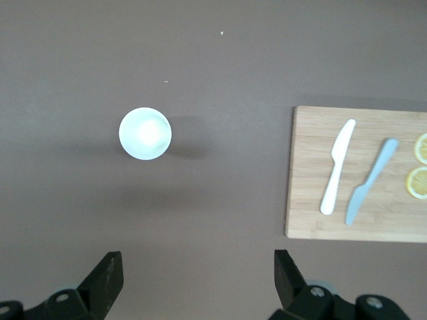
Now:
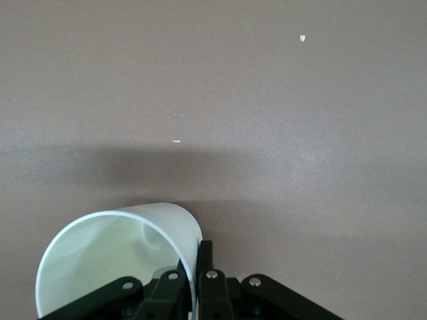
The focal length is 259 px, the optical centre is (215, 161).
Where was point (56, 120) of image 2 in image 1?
[111, 72]
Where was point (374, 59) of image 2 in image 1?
[254, 43]
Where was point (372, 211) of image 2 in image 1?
[253, 111]
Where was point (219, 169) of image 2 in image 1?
[185, 94]
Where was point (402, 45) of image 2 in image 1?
[266, 36]
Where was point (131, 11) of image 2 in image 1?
[143, 20]
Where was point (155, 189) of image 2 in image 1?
[157, 103]
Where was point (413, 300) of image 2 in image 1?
[270, 149]
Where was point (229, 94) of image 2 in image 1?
[189, 59]
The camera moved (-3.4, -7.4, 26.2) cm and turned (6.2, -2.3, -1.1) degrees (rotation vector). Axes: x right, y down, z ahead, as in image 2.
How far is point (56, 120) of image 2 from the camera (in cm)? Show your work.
Match in image 1: (111, 72)
Lens distortion: small
Without the rotation = (111, 72) rotated by (-6.2, 2.3, 1.1) degrees = (127, 102)
Disparity in x = 127 - 56 = 71 px
Pixels from centre = 127 - 215 = -88 px
Depth = (focal length * move right - pixels from centre * move ahead) / disparity = (259 * (-3.4) - (-88) * 26.2) / 71 = (-880.6 - (-2305.6)) / 71 = 1425 / 71 = 20.1 cm
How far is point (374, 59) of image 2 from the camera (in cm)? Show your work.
Match in image 1: (254, 43)
Lens distortion: small
Without the rotation = (254, 43) rotated by (-6.2, 2.3, 1.1) degrees = (265, 76)
Disparity in x = 265 - 374 = -109 px
Pixels from centre = 265 - 215 = 50 px
Depth = (focal length * move right - pixels from centre * move ahead) / disparity = (259 * (-3.4) - 50 * 26.2) / (-109) = (-880.6 - 1310) / (-109) = -2190.6 / (-109) = 20.1 cm
